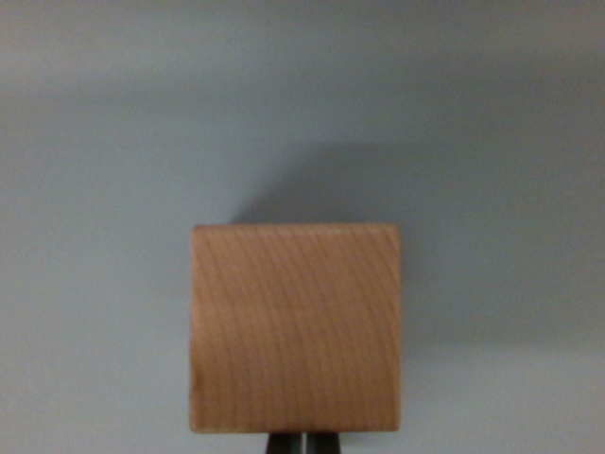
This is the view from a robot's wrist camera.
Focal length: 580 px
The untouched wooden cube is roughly 4.2 cm across.
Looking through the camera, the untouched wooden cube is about 11.7 cm away.
